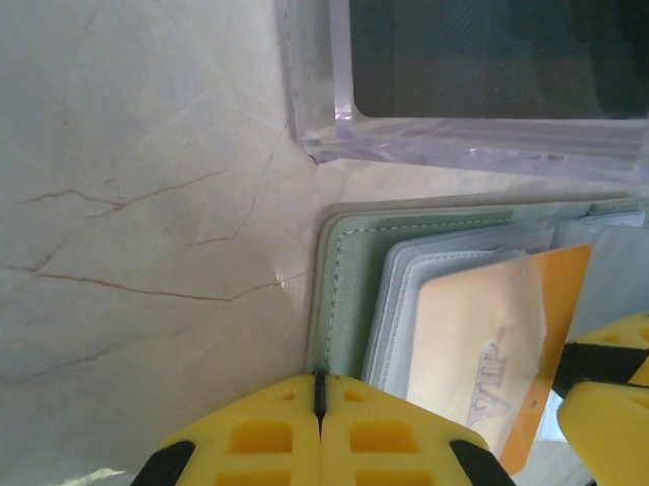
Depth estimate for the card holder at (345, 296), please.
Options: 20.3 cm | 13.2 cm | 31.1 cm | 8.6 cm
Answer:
8.6 cm
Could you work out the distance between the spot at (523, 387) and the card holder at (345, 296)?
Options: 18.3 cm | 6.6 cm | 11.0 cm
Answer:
6.6 cm
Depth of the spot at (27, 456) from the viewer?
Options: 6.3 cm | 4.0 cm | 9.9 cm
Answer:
6.3 cm
